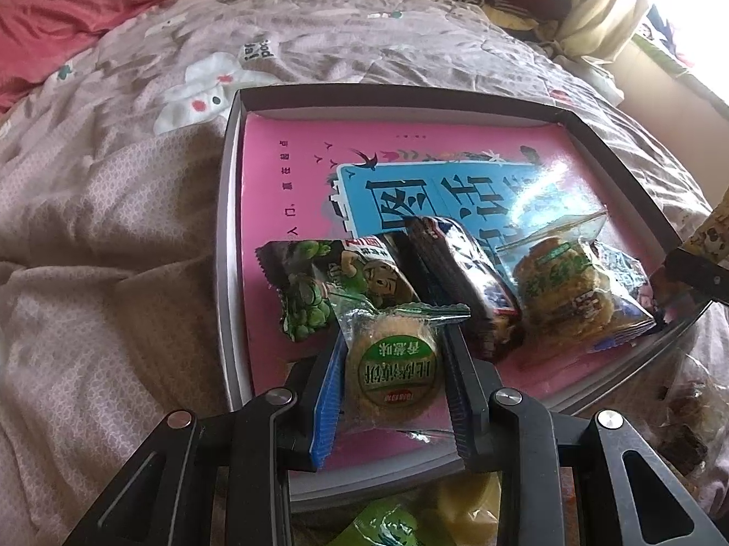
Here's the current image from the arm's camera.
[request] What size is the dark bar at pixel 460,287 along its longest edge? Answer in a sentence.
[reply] The real-world length of the dark bar at pixel 460,287 comes to approximately 0.067 m.
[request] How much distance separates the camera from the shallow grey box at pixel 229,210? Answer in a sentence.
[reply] The distance between the camera and the shallow grey box at pixel 229,210 comes out to 0.142 m.
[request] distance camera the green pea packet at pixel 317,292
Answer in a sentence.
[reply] From the lens, the green pea packet at pixel 317,292 is about 0.119 m away.
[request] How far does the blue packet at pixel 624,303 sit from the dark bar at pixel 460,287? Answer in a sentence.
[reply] The distance of the dark bar at pixel 460,287 from the blue packet at pixel 624,303 is about 0.084 m.
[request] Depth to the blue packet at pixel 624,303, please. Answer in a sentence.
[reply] The z-distance from the camera to the blue packet at pixel 624,303 is 0.133 m.
